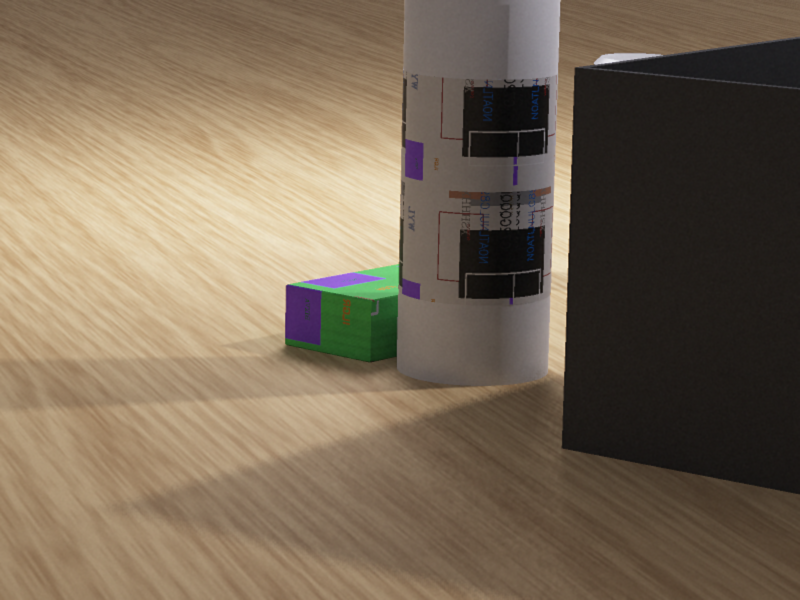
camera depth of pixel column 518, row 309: 1.4 meters
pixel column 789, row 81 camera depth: 1.3 meters
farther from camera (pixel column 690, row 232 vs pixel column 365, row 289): pixel column 365, row 289
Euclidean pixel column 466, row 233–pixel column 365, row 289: 0.1 meters
